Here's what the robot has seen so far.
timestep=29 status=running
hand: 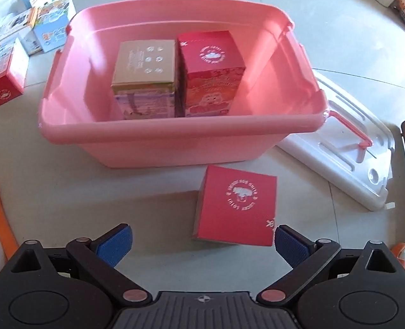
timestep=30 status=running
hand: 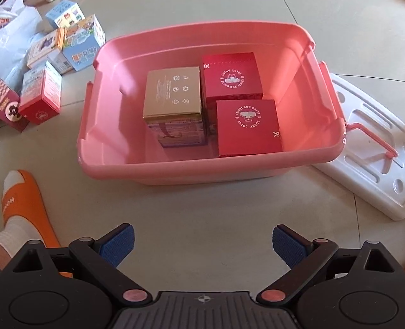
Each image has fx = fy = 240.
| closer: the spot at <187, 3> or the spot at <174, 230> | the spot at <174, 230> |
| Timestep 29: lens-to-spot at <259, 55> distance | 322 mm |
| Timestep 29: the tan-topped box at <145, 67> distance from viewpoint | 249 mm |
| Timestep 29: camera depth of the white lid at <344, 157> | 353 mm |
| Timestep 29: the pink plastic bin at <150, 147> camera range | 246 mm |
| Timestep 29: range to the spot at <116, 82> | 239 mm |
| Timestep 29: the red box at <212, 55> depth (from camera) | 261 mm |
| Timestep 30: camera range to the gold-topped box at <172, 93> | 282 mm |
